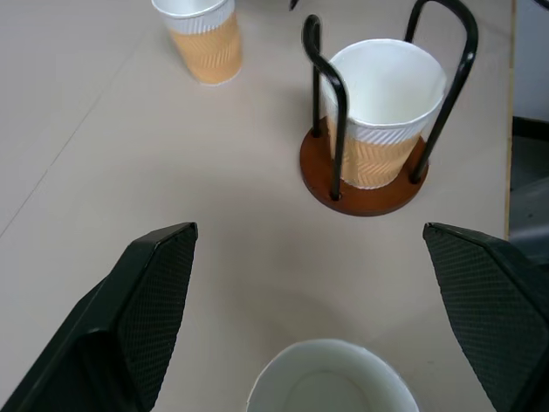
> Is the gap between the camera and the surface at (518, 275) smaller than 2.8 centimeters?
No
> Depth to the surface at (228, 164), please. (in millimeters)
Roughly 311 millimeters.
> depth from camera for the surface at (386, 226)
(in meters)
The depth is 0.268 meters.
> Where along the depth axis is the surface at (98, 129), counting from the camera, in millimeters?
Looks like 351 millimeters.
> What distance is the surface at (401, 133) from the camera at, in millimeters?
Approximately 202 millimeters.
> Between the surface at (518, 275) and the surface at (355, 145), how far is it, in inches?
~6.4 inches
